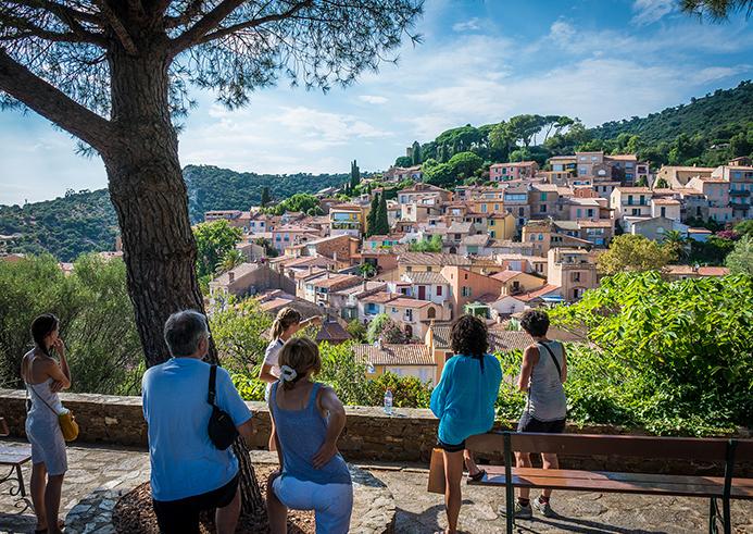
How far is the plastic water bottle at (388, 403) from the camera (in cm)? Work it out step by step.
Endpoints: (388, 388), (388, 415)
Real span ≈ 24.7 cm
Apparent span = 415 - 388 = 27 px
Focal length ≈ 550 px
Depth = focal length · real span / apparent span = 550 · 24.7 / 27 = 503.1 cm
